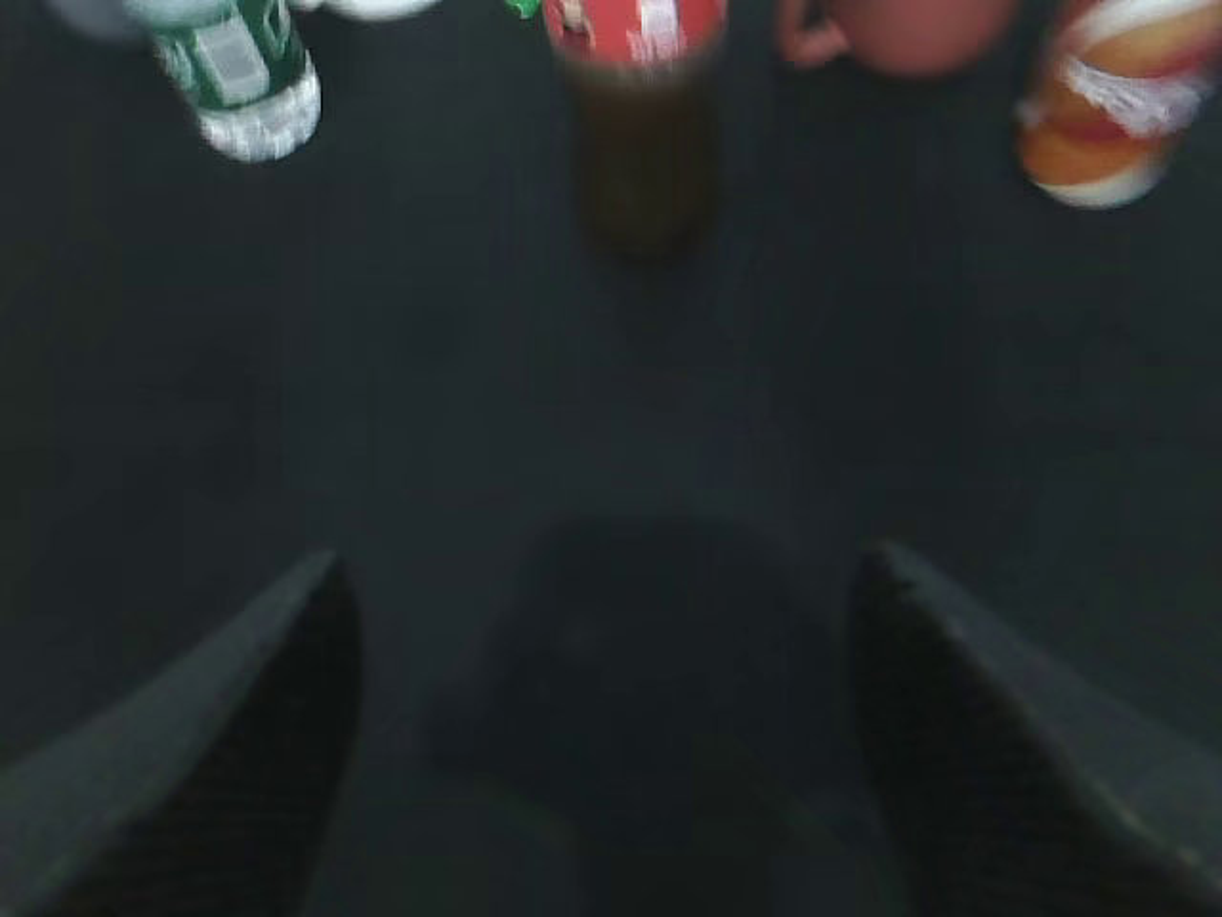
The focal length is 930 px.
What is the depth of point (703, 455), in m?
0.344
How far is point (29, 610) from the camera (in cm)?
34.4
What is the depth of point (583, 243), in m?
0.389
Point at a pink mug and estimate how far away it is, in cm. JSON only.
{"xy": [898, 37], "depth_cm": 39.3}
